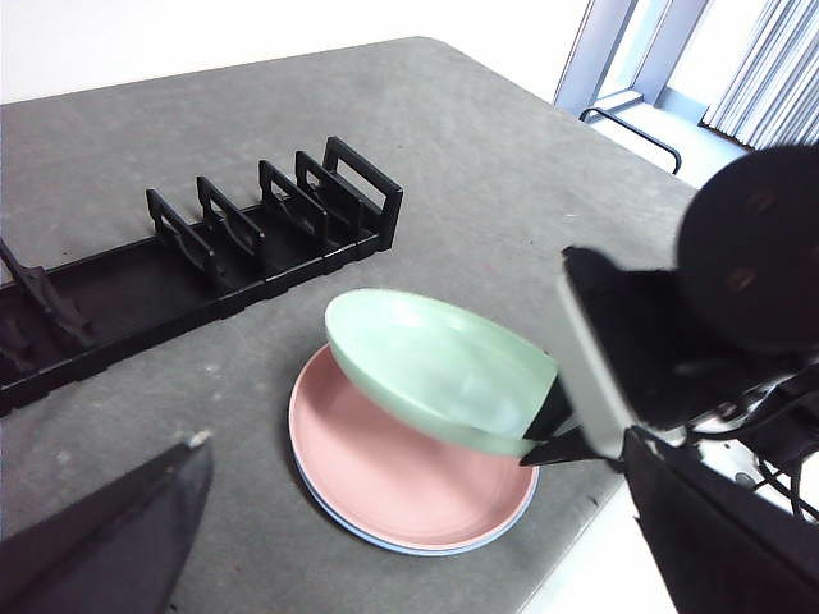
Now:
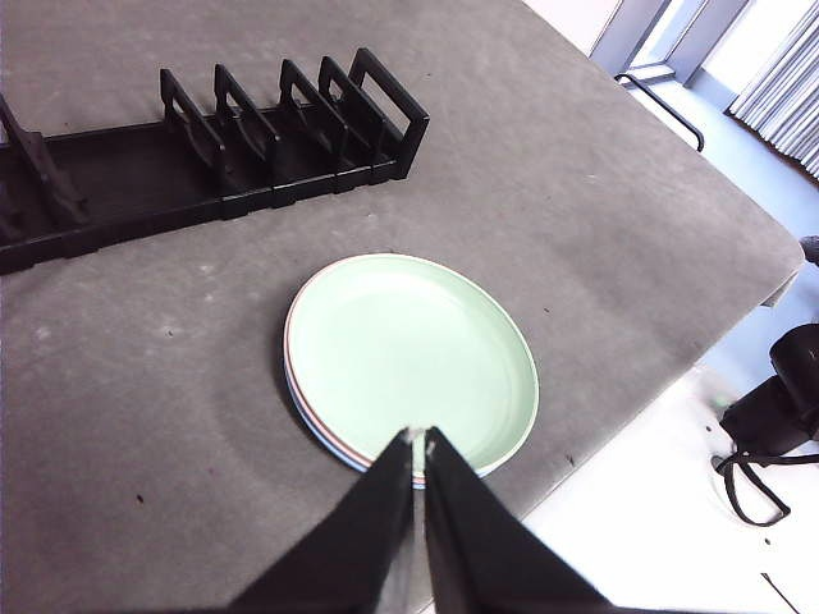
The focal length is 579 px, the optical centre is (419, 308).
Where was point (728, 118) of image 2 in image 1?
[704, 129]
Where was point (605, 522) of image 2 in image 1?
[639, 559]
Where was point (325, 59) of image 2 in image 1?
[298, 153]
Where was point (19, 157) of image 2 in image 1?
[24, 294]
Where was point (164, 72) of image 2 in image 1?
[149, 192]
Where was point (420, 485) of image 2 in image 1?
[441, 552]
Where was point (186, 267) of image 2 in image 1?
[192, 371]
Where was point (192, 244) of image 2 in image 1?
[195, 347]
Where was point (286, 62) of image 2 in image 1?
[262, 162]
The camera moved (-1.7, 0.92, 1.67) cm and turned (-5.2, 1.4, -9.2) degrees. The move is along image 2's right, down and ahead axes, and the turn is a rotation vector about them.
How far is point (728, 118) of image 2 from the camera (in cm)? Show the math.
In image 1: (704, 129)
Lens distortion: small
With the camera's turn undone = (704, 129) rotated by (5.2, -1.4, 9.2) degrees = (724, 121)
Parallax in x = 724 - 728 = -4 px, too small to triangulate
Depth ≈ 338.7 cm
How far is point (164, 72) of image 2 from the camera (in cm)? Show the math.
In image 1: (149, 192)
Lens distortion: small
With the camera's turn undone = (149, 192) rotated by (5.2, -1.4, 9.2) degrees = (151, 90)
Parallax in y = 90 - 72 = 18 px
Pixels from centre = 90 - 308 = -218 px
Depth = (focal length * move down - pixels from centre * move ahead) / parallax = (579 * 0.92 - (-218) * 1.67) / 18 = (532.68 - (-364.06)) / 18 = 896.74 / 18 = 49.8 cm
